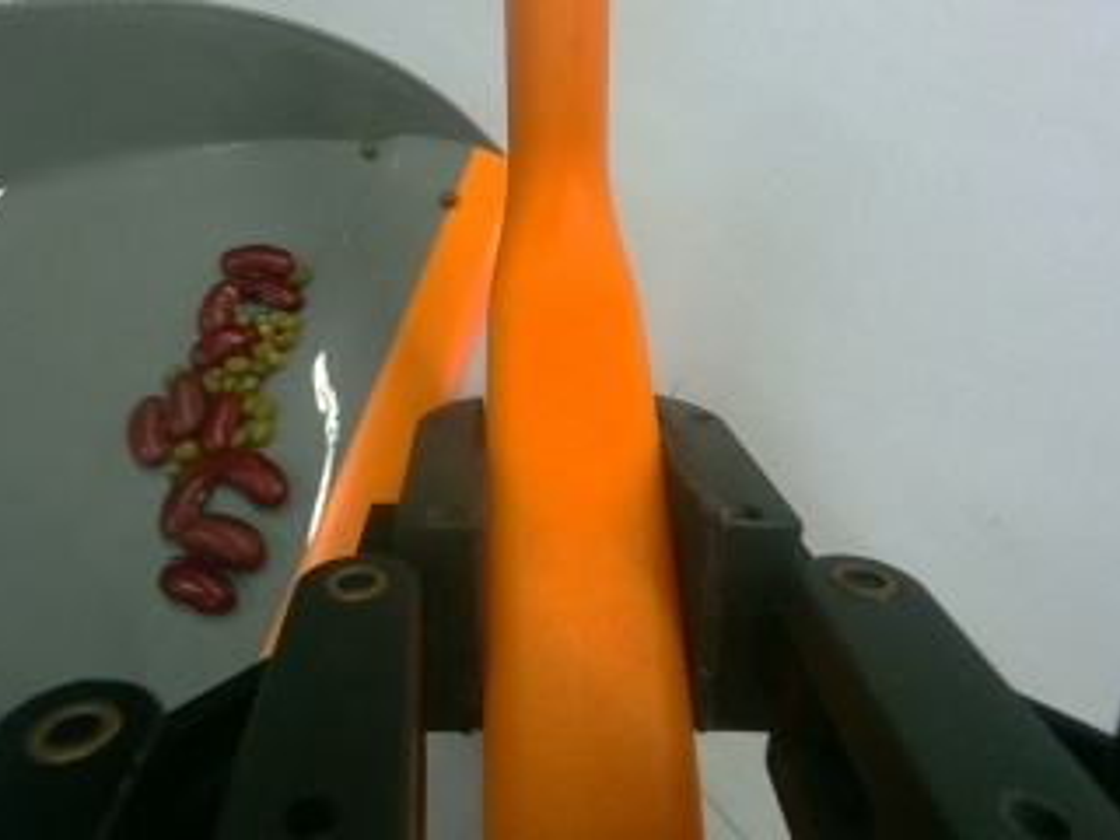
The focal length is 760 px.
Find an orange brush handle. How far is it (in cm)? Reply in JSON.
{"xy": [586, 719], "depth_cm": 7.5}
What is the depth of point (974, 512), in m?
0.163
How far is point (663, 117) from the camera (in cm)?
21.8
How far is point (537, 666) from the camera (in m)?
0.078
